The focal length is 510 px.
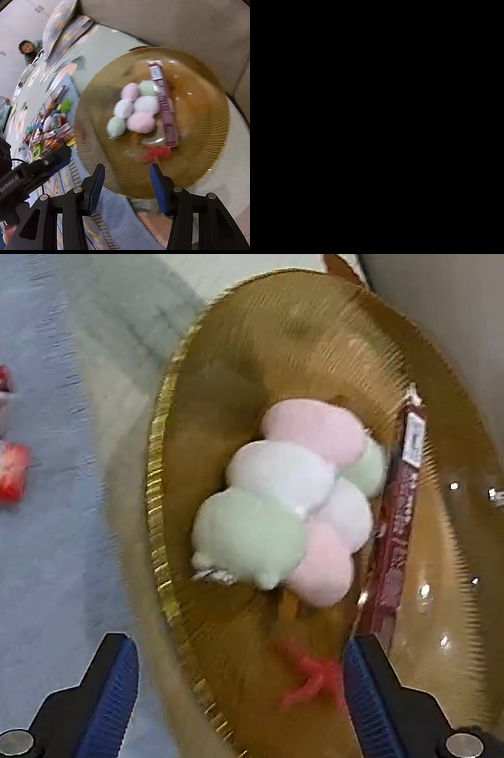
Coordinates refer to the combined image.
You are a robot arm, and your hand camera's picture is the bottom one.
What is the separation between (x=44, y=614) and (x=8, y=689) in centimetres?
3.2

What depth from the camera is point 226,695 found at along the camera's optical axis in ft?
0.717

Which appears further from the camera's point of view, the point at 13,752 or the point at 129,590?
the point at 129,590

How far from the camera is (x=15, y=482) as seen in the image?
0.565ft

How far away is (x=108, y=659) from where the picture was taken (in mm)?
101

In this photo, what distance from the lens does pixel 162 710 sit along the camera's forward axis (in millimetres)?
203

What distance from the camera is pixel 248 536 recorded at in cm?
21.6

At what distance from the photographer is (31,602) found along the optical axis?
17.5 cm

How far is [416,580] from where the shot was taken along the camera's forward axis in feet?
1.072

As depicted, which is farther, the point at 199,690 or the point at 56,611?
the point at 56,611

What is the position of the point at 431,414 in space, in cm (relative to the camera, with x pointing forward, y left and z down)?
(32.3, -12.0, -6.2)

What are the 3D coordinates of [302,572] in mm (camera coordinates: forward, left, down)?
(242, -24, 32)

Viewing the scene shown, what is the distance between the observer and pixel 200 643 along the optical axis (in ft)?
0.709

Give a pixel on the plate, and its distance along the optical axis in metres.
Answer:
(482,626), 0.312 metres

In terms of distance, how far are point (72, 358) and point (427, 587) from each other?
0.261 m

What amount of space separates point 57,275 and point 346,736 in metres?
0.279

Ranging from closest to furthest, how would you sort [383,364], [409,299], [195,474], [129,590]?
[129,590], [195,474], [383,364], [409,299]

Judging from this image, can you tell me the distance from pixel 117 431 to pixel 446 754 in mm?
183
